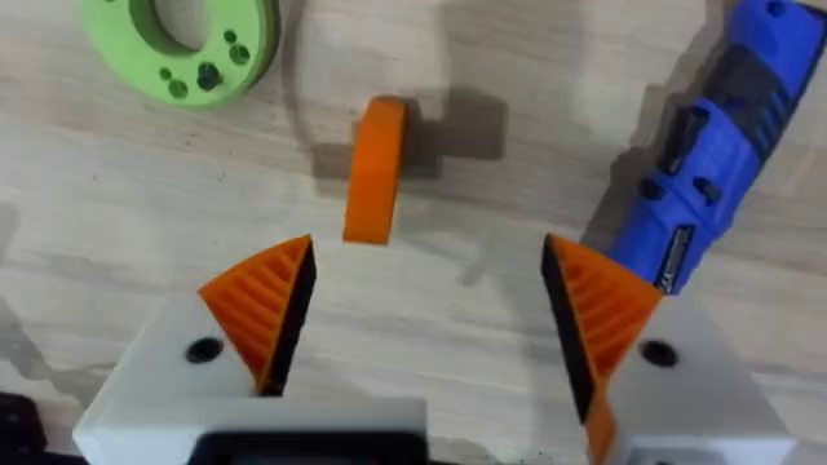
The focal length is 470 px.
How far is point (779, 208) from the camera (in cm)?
28.5
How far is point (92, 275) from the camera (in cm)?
32.2
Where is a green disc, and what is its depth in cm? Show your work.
Location: (185, 76)
Opposite edges: (100, 53), (274, 53)
Size in the image = 274 − 100 = 174 px
True size ≈ 8.3 cm
Depth = focal length × true size / size in the image = 470 × 8.3 / 174 = 22.4 cm
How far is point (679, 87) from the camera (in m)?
0.252
